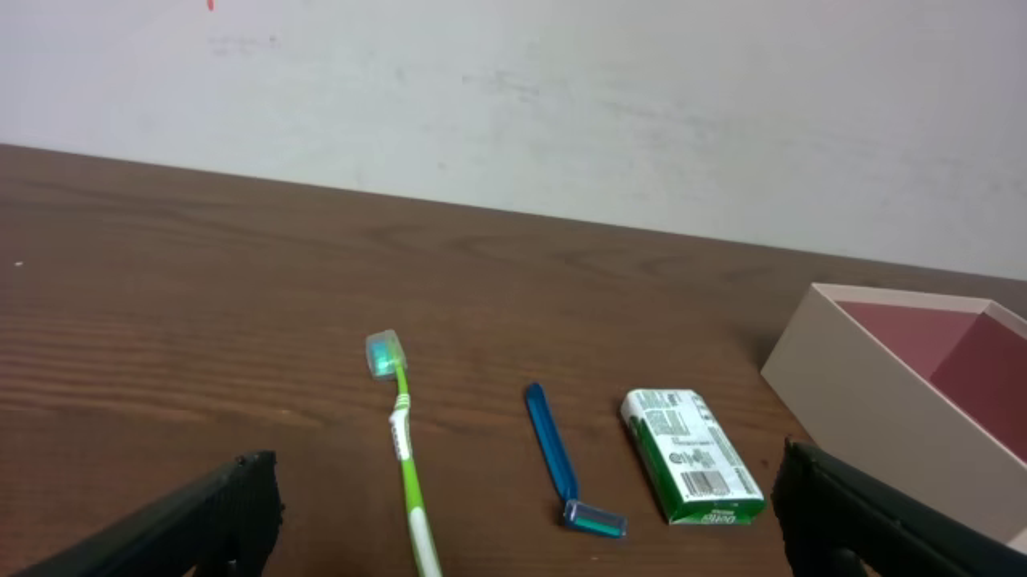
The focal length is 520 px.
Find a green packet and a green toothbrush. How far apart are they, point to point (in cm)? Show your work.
Green packet: pixel (703, 483), depth ≈ 28.9 cm
Green toothbrush: pixel (387, 359), depth ≈ 34.5 cm
Difference in the image plane ≈ 19.9 cm
Depth difference = 34.5 − 28.9 = 5.6 cm
Total distance = √(difference in the image plane² + depth difference²) = √(19.9² + 5.6²) = 20.7 cm
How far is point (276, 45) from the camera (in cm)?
49.6
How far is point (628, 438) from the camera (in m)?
0.345
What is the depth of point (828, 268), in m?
0.677
